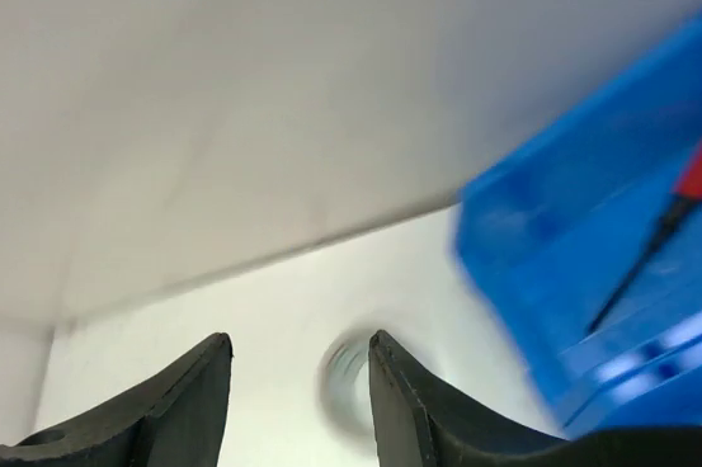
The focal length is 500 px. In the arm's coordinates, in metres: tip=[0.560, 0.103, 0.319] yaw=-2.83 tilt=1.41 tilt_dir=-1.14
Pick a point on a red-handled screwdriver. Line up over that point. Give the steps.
Red-handled screwdriver: at (698, 180)
Going straight down, the gripper lands at: (546, 457)
Gap right in the image: about 0.144 m
Gap up in the image: about 0.169 m
Image right, in the arm's axes = (cos(yaw), sin(yaw)) = (cos(-2.83), sin(-2.83)) = (-0.952, -0.307)
Image up, in the arm's axes = (-sin(yaw), cos(yaw)) = (0.307, -0.952)
Move = gap right * image right + gap up * image up = 0.144 * (-0.952, -0.307) + 0.169 * (0.307, -0.952) = (-0.085, -0.205) m
Goal = tip + move = (0.560, 0.103) + (-0.085, -0.205) = (0.475, -0.102) m
Length of the move = sqrt((-0.085)^2 + (-0.205)^2) = 0.222 m
Lined up before the move (within 0.02 m)? 0.222 >= 0.02, so no
